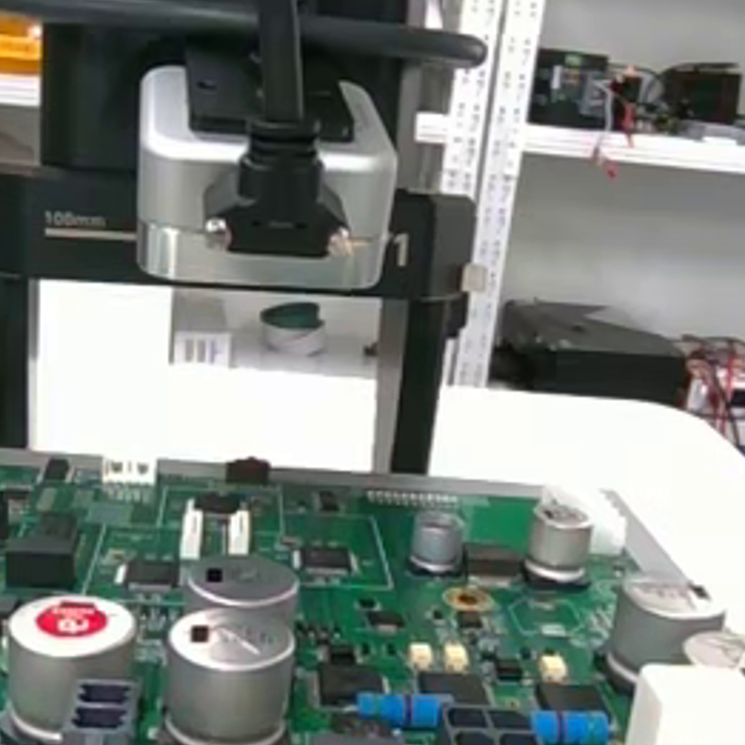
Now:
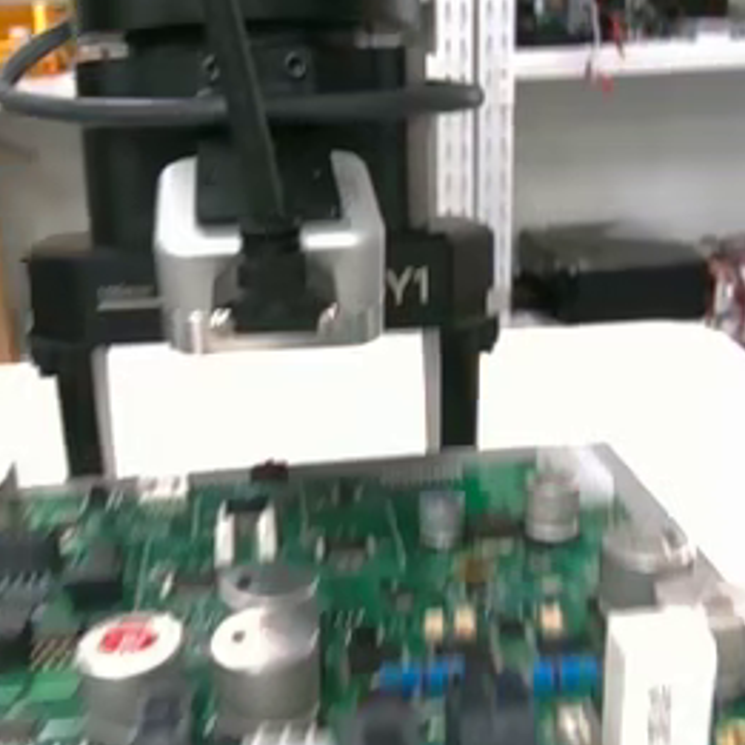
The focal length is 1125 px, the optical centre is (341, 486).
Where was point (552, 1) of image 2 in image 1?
[569, 82]
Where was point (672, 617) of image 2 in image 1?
[709, 675]
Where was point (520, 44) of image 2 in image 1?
[532, 118]
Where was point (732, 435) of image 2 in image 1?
[710, 520]
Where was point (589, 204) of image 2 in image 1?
[578, 285]
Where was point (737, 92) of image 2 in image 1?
[736, 198]
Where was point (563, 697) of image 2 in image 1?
out of view
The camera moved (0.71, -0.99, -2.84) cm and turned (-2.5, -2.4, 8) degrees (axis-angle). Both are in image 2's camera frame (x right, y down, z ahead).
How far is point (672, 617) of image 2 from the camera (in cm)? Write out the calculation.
Match in image 1: (709, 675)
Lens distortion: small
Without the rotation = (709, 675) rotated by (2.5, 2.4, -8) degrees = (779, 571)
Disparity in x = 779 - 672 = 107 px
Pixels from centre = 779 - 341 = 438 px
Depth = (focal length × move right - pixels from centre × move ahead) / disparity = (1125 × 0.71 - 438 × (-2.84)) / 107 = (798.75 - (-1243.92)) / 107 = 2042.67 / 107 = 19.1 cm
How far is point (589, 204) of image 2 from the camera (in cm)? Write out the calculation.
Match in image 1: (578, 285)
Lens distortion: small
Without the rotation = (578, 285) rotated by (2.5, 2.4, -8) degrees = (596, 197)
Disparity in x = 596 - 589 = 7 px, too small to triangulate
Estimated depth ≈ 305.7 cm
